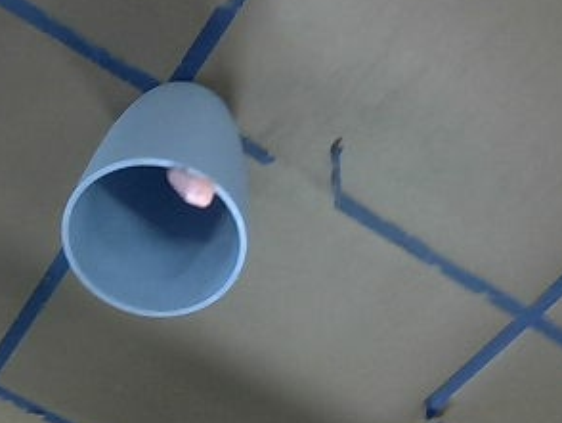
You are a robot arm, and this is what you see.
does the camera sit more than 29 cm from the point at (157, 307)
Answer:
yes
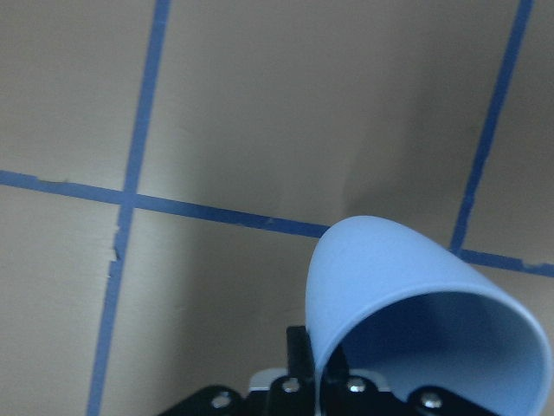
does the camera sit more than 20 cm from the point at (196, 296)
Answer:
yes
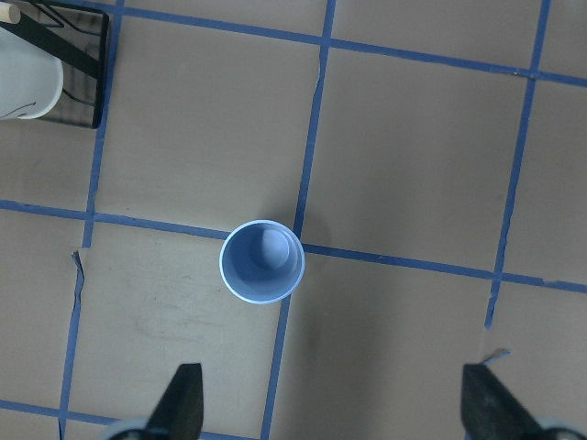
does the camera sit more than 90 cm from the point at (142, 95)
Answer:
no
